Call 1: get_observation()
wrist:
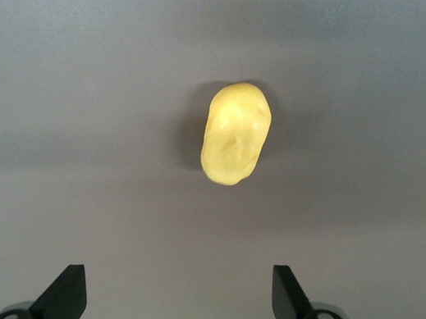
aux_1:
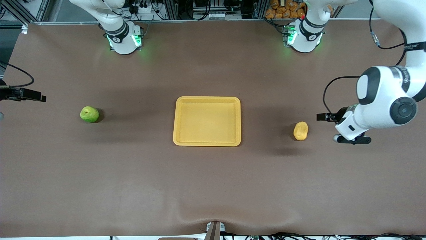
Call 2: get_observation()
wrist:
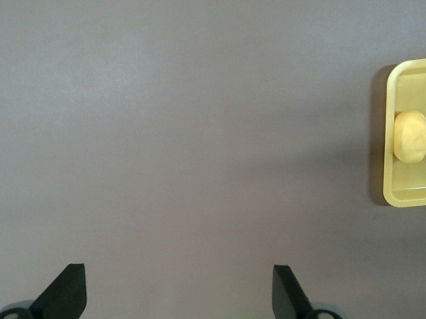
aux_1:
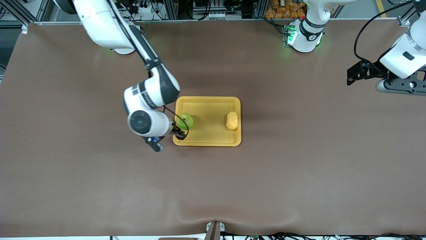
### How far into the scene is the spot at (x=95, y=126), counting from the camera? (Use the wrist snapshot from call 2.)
587 mm.

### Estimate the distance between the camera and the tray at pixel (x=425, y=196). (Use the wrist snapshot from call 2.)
603 mm.

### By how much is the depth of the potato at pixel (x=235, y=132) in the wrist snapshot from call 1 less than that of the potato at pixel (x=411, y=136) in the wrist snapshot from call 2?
287 mm.

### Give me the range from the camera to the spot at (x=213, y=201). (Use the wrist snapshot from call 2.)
616 mm.

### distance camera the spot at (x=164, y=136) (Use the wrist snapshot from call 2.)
591 mm.

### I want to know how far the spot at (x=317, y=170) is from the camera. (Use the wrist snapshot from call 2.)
605 mm.

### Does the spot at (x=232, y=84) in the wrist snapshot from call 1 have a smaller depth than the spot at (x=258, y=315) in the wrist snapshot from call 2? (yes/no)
Yes.

